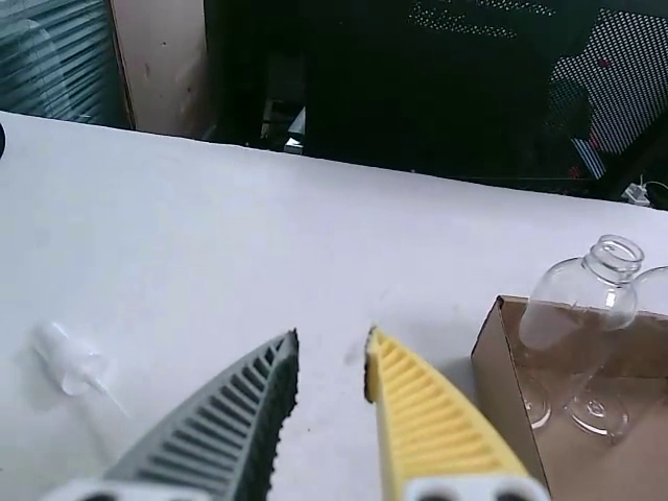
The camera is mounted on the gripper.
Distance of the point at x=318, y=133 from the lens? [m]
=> The camera is 0.642 m from the point at x=318, y=133.
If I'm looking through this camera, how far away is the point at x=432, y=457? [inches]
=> About 3.5 in.
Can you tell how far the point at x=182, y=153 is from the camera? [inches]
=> Close to 17.3 in.
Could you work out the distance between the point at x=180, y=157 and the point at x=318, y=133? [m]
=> Somewhere around 0.251 m.
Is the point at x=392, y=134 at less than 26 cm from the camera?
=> nope
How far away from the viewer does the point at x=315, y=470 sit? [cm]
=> Somewhere near 23.0 cm.
